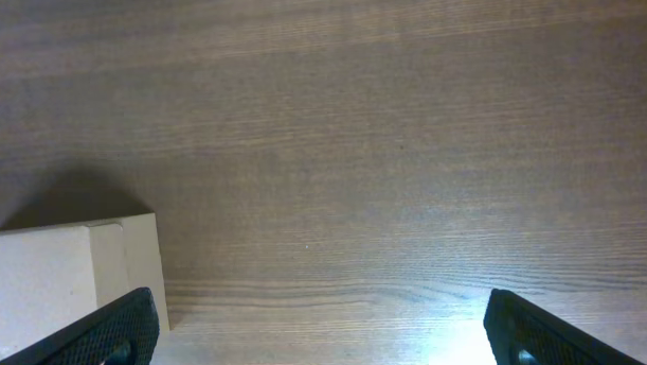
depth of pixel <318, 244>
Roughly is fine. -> 0.36 meters.
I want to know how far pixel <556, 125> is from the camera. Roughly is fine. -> 0.35 meters.
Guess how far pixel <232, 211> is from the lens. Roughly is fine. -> 0.37 meters.
